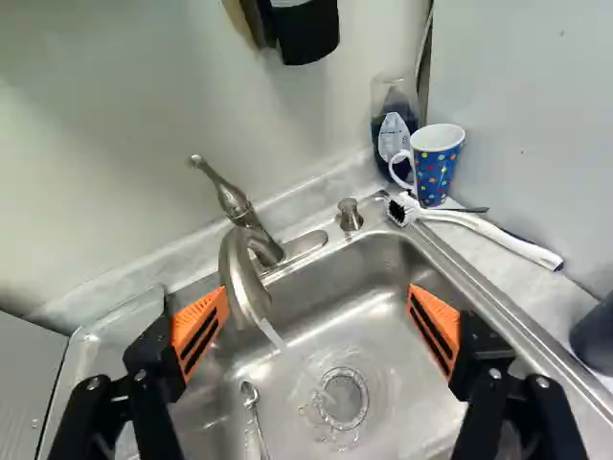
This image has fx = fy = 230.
[request] Camera distance of the point at (437, 320)?
[reply] 13.6 cm
[request] Which is the far one, the point at (172, 173) or the point at (150, 88)?
[reply] The point at (172, 173)
[request] Which is further into the scene, the point at (107, 172) or the point at (69, 359)?
[reply] The point at (69, 359)
[request] distance the point at (172, 173) and the point at (69, 359)
[reply] 46.7 cm
[request] In this picture, how far from the camera is the point at (76, 217)?
[reply] 40.2 cm
[request] How far into the scene is the point at (150, 131), counting from the camera?
[reply] 36.8 cm
